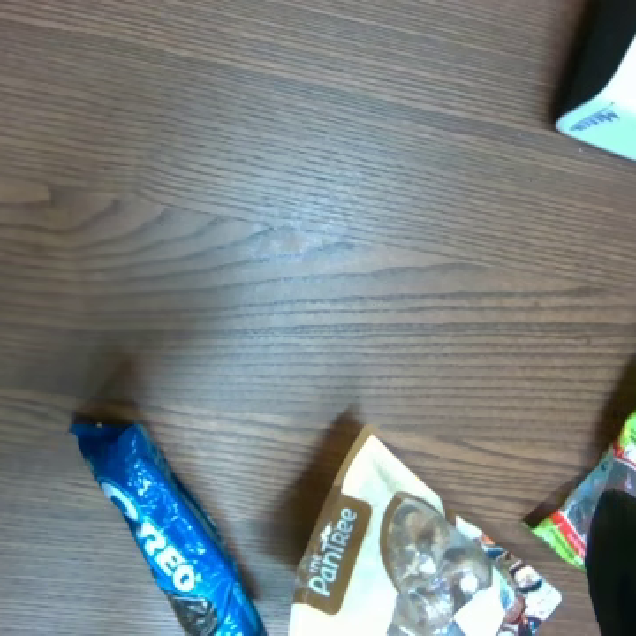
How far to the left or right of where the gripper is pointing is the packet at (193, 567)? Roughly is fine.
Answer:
0.05 metres to the left
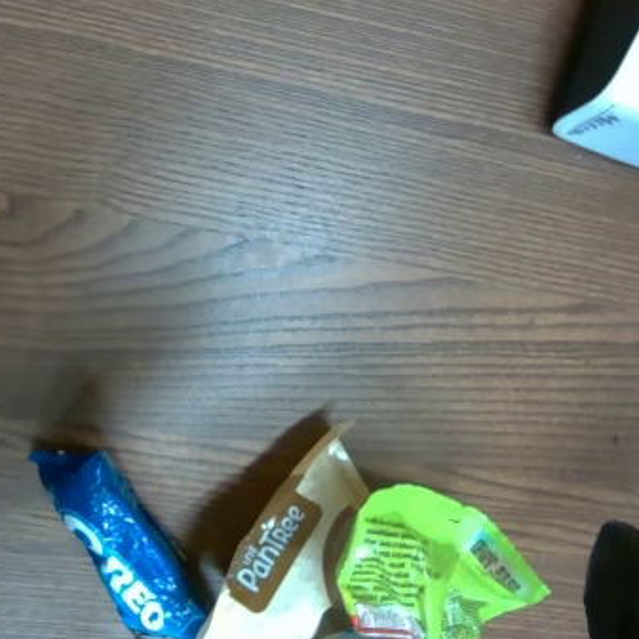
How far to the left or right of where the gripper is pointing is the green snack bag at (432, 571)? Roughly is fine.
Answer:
0.09 metres to the right
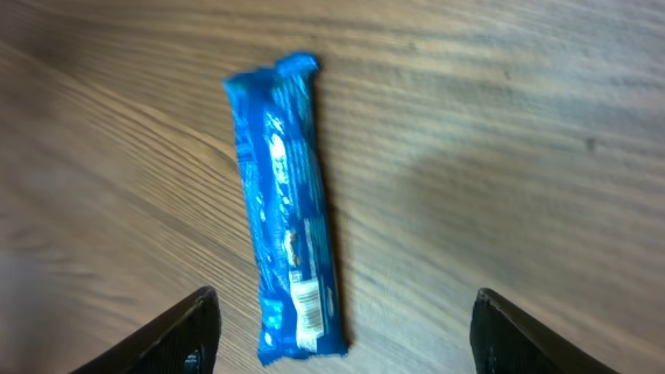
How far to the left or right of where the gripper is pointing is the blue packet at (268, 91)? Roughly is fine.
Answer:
0.04 metres to the left
